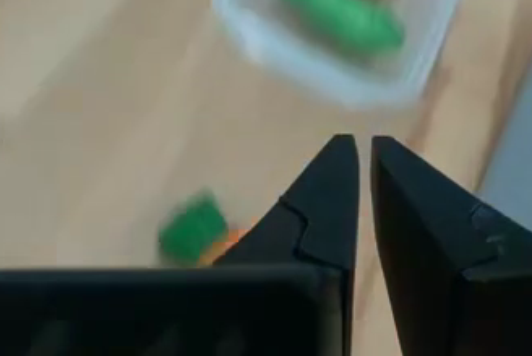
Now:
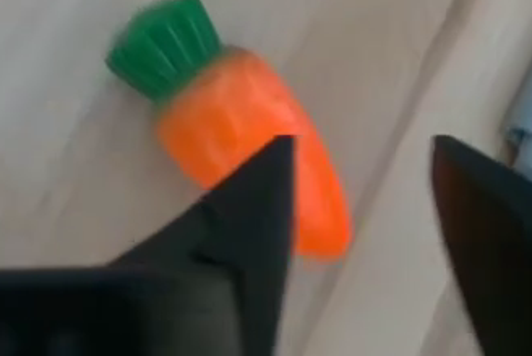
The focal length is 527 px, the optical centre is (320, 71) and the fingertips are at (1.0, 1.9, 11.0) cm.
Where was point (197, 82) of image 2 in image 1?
[213, 250]
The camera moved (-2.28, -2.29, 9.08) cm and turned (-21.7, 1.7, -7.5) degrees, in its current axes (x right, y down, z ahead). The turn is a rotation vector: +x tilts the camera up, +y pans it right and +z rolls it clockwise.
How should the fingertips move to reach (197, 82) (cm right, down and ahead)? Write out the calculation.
Match in image 1: (213, 250)
Lens distortion: small
With the camera's turn undone = (213, 250) rotated by (21.7, -1.7, 7.5) degrees = (193, 29)
Parallax in y = 29 - 82 = -53 px
Pixels from centre = 29 - 71 = -42 px
Depth = (focal length * move down - pixels from centre * move ahead) / parallax = (527 * (-2.29) - (-42) * 9.08) / (-53) = (-1206.83 - (-381.36)) / (-53) = -825.47 / (-53) = 15.6 cm
Right of the camera = (x - centre x) * depth / focal length = (197 - 320) * 15.6 / 527 = -3.6 cm
Down from the camera = (y - centre y) * depth / focal length = (82 - 71) * 15.6 / 527 = 0.3 cm
Offset = (right, down, depth) - fingertips = (-3.6, 0.3, 15.6) - (1.0, 1.9, 11.0) = (-4.6, -1.6, 4.6) cm
Between the fingers? no
